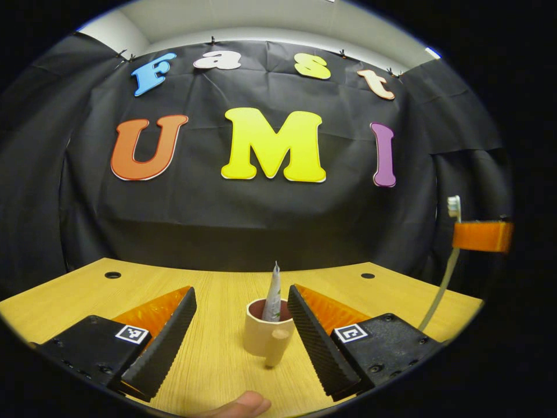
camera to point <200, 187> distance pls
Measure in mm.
It's 517 mm away.

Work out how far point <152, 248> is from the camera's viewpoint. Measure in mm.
About 472 mm from the camera.

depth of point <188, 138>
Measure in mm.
It's about 520 mm away.

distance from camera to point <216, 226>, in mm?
Maybe 521 mm.

